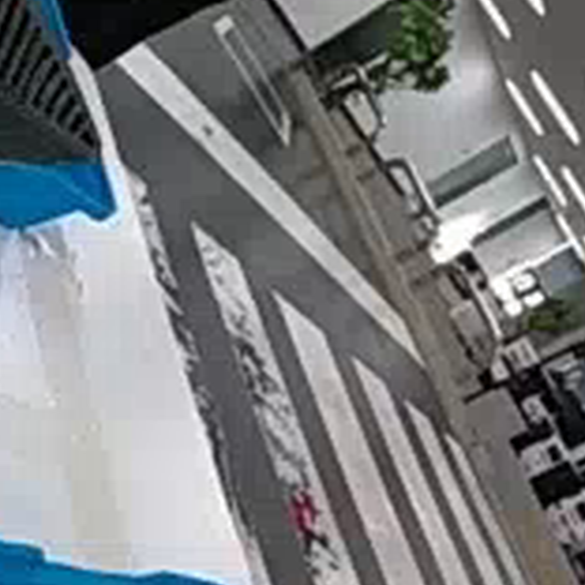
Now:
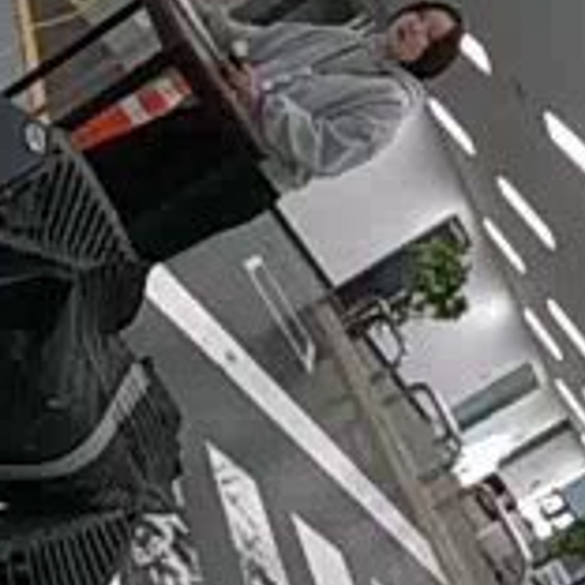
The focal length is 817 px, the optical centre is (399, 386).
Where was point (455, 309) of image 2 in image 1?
[436, 79]
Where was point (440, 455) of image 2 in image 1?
[415, 233]
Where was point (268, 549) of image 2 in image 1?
[255, 329]
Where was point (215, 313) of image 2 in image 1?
[190, 84]
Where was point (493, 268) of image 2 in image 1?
[476, 32]
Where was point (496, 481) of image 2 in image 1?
[470, 260]
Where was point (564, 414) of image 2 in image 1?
[541, 192]
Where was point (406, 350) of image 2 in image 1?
[384, 123]
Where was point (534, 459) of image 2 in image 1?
[508, 237]
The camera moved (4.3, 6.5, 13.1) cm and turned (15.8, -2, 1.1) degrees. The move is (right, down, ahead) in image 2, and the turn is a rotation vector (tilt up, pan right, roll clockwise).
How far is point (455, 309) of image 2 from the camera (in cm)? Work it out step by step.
Match in image 1: (436, 79)
Lens distortion: small
Without the rotation = (436, 79) rotated by (-15.8, 2, -1.1) degrees = (458, 316)
Parallax in y = 316 - 309 = 7 px, too small to triangulate
Depth by eye ≈ 818.7 cm
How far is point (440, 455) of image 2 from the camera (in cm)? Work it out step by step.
Match in image 1: (415, 233)
Lens distortion: small
Without the rotation = (415, 233) rotated by (-15.8, 2, -1.1) degrees = (443, 460)
Parallax in y = 460 - 455 = 5 px, too small to triangulate
Depth by eye ≈ 834.7 cm
